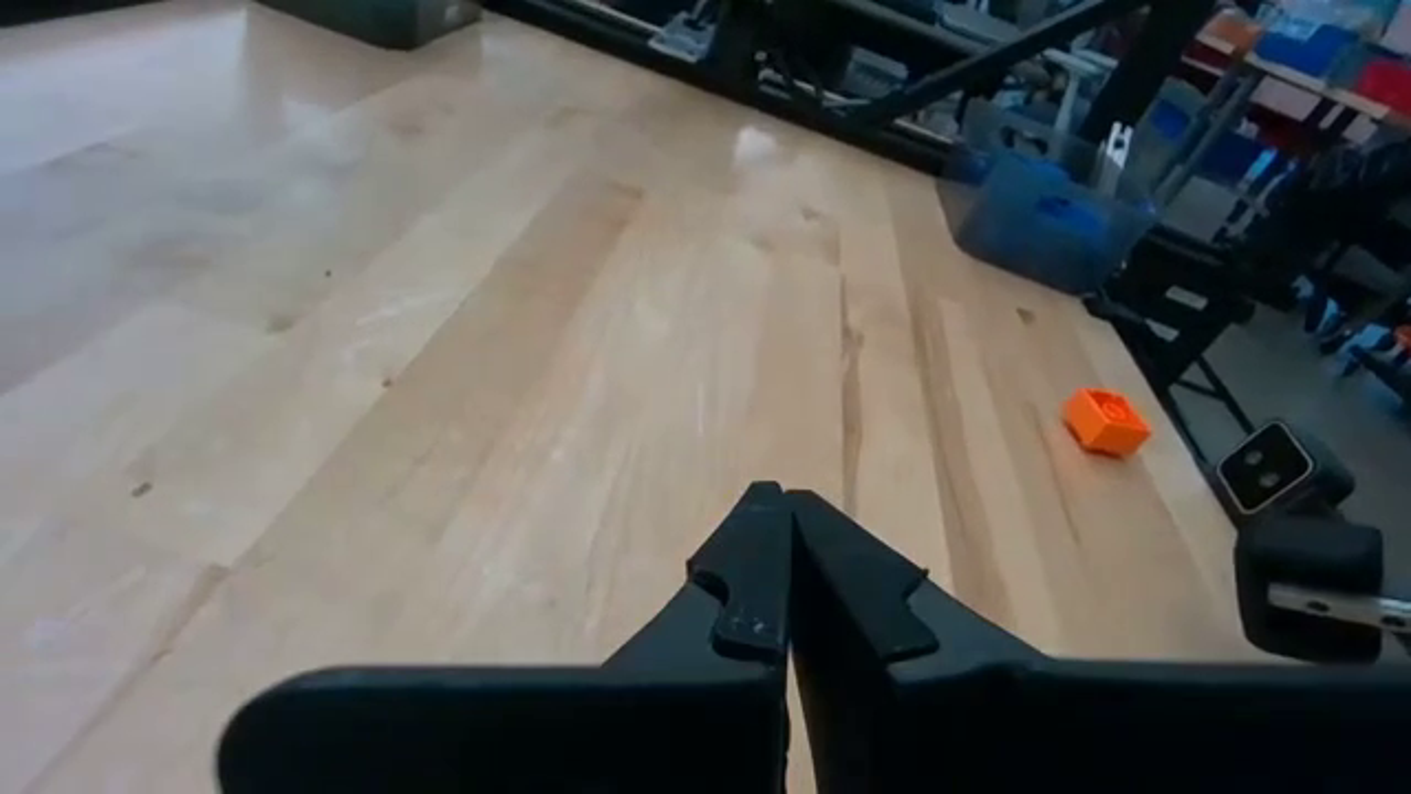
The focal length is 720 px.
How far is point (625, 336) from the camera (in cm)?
35.0
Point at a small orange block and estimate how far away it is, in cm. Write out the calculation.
Location: (1110, 428)
Edges: (1076, 394), (1134, 451)
Size in the image = sqrt((1134 - 1076)^2 + (451 - 394)^2) = 81 px
Real size: about 4.6 cm
Distance = focal length * real size / size in the image = 720 * 4.6 / 81 = 40.9 cm
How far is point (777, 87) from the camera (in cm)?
73.1
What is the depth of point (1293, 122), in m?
3.197
